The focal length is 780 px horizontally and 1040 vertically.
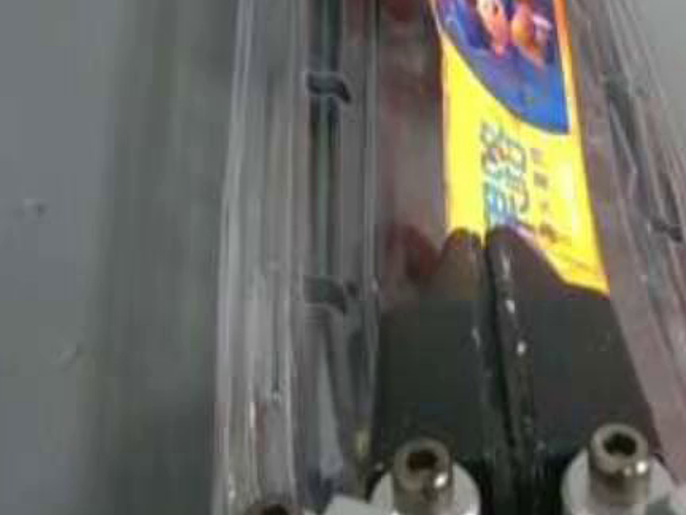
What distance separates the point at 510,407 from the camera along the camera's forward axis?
109mm

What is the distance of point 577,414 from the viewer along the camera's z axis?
0.105 meters

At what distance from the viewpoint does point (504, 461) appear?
0.104 metres

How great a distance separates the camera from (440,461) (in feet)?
0.318

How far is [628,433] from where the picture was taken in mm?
97

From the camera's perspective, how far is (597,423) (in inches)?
4.06

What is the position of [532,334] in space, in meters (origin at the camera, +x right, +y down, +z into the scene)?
(0.029, 0.009, 0.117)

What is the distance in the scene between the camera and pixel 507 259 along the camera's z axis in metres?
0.131

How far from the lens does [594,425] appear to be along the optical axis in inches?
4.06

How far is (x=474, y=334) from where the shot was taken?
0.391 feet
